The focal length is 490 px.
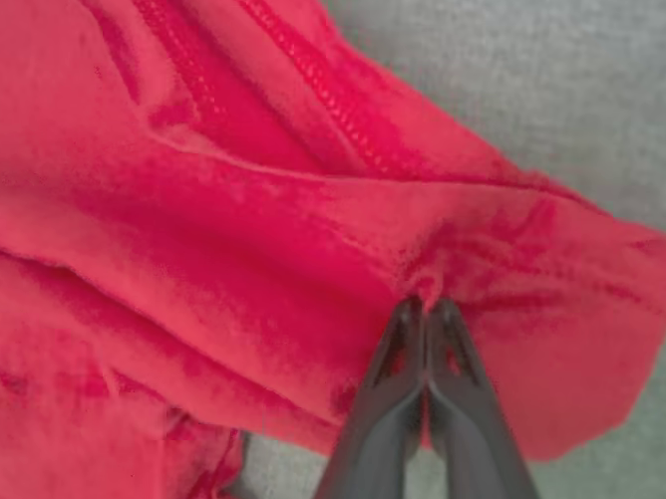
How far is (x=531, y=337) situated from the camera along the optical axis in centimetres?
10.5

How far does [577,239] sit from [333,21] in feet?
0.260

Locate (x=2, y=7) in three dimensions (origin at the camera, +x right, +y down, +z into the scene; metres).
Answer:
(-0.085, -0.063, 0.143)

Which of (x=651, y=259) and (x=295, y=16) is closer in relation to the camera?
(x=651, y=259)

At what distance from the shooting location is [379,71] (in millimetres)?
120

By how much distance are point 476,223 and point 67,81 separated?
0.359 feet

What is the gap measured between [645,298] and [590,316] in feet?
0.044

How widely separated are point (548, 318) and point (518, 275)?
0.012 m

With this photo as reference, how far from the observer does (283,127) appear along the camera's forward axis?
0.411 feet

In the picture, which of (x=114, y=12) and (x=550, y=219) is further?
(x=114, y=12)

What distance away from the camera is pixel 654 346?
0.103 m

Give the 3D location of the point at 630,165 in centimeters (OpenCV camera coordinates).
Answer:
(7.1, -2.1, 10.7)

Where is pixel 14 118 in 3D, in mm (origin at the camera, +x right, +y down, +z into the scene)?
(-81, -34, 141)

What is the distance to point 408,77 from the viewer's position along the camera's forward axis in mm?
121

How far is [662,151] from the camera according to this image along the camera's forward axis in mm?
105

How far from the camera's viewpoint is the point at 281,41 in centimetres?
12.3

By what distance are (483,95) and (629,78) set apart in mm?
35

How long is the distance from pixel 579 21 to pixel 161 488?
15.3 centimetres

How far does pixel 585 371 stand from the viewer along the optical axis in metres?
0.104

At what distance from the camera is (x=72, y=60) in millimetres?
138
